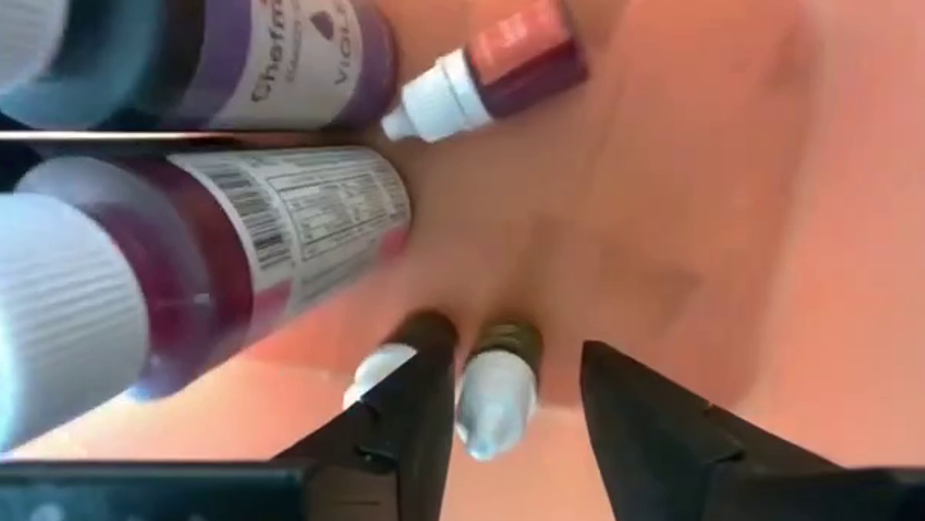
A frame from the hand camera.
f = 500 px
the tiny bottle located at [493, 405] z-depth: 0.11m.
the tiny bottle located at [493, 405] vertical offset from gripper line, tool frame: Down: 0.01m.
